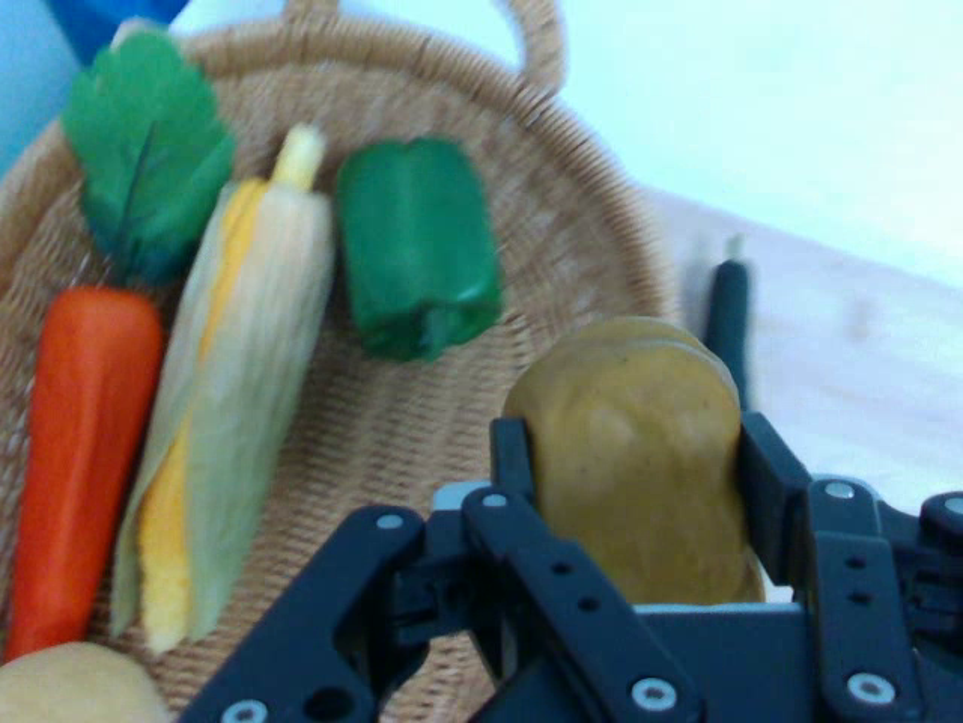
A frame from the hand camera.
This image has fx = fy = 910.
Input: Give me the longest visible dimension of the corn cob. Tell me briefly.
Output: About 21.7 centimetres, I think.
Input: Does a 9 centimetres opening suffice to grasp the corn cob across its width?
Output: yep
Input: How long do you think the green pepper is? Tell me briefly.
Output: Roughly 8.9 centimetres at its longest.
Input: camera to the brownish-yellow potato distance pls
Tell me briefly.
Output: I'd say 17.2 centimetres.
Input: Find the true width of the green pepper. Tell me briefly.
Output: Something like 6.1 centimetres.
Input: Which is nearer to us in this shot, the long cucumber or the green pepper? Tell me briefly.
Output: The green pepper is closer to the camera.
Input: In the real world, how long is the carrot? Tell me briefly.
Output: close to 13.3 centimetres
